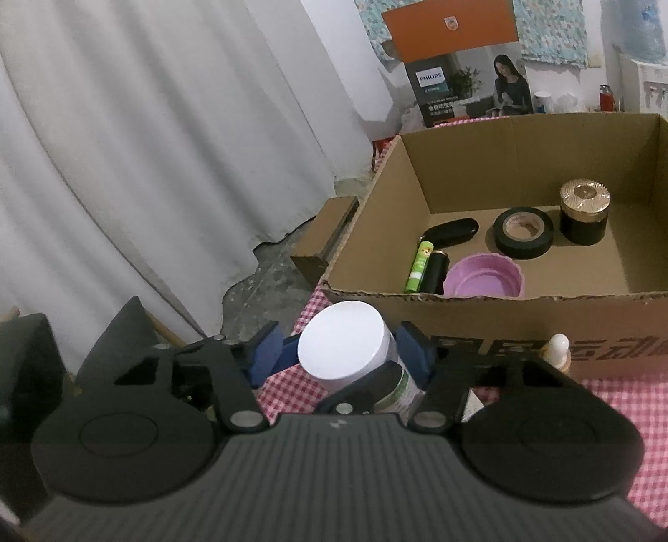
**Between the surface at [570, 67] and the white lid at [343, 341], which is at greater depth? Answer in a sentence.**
Between the surface at [570, 67] and the white lid at [343, 341], the greater distance from the camera belongs to the surface at [570, 67].

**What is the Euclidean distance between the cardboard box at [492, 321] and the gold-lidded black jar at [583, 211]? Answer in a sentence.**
The distance separating the cardboard box at [492, 321] and the gold-lidded black jar at [583, 211] is roughly 18.2 cm.

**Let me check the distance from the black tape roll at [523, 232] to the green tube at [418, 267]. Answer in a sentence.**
The actual distance between the black tape roll at [523, 232] and the green tube at [418, 267] is close to 12.0 cm.

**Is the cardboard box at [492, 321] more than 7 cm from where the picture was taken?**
Yes.

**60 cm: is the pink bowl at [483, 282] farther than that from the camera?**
No.

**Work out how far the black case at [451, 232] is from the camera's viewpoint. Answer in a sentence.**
The range from the camera to the black case at [451, 232] is 33.0 cm.

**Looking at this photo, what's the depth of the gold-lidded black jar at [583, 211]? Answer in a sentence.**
The gold-lidded black jar at [583, 211] appears at a camera distance of 22.5 cm.

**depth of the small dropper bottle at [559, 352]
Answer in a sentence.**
Relative to the camera, the small dropper bottle at [559, 352] sits at a depth of 11.9 cm.

